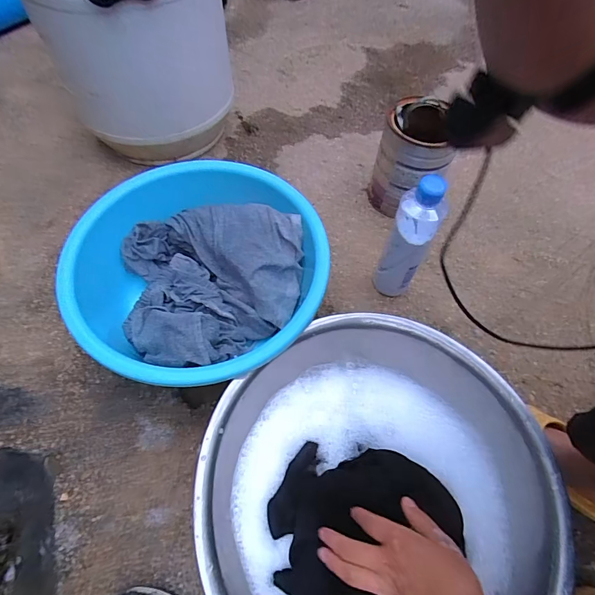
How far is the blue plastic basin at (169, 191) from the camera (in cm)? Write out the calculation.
Edges: (55, 273), (330, 273)
True size ≈ 40.6 cm
Size in pixels = 330 − 55 = 275 px
Focal length ≈ 370 px
Depth = focal length × true size / size in pixels = 370 × 40.6 / 275 = 54.6 cm
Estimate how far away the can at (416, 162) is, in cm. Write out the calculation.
Edges: (427, 96), (393, 217)
True size ≈ 22.1 cm
Size in pixels = √((427 − 393)² + (217 − 96)²) = 126 px
Depth = focal length × true size / size in pixels = 370 × 22.1 / 126 = 64.9 cm
